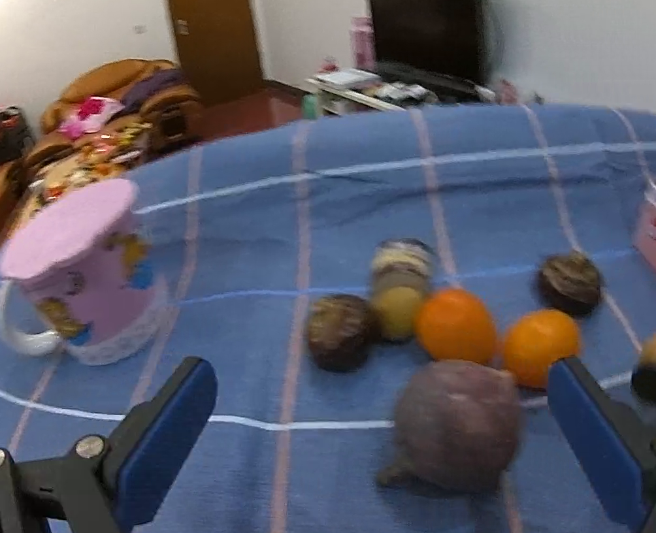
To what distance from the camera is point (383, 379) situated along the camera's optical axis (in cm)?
18.3

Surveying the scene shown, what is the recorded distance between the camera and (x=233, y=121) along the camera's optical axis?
333.4 centimetres

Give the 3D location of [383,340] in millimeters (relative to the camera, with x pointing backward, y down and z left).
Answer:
(-200, 38, -28)

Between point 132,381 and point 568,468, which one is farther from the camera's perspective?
point 132,381

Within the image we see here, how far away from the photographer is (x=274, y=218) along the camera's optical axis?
28.2 cm

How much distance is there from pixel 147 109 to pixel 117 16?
143.0cm

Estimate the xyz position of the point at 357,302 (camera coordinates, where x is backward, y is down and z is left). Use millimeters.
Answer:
(-189, 17, -14)

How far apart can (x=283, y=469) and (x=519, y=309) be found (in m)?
0.147

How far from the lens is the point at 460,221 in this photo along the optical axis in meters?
0.253

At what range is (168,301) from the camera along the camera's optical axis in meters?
0.256

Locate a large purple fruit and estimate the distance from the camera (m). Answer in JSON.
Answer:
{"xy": [455, 427], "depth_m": 0.116}

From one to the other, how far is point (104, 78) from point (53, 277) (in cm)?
373.3

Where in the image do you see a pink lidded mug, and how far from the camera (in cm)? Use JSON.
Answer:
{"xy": [84, 271], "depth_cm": 18.5}

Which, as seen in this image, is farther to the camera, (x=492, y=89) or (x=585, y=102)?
(x=492, y=89)

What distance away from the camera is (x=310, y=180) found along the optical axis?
0.919 ft

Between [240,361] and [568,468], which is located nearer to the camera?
[568,468]

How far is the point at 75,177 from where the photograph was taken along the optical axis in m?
1.526

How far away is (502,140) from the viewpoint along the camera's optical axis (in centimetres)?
26.1

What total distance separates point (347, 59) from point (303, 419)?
8.912 feet
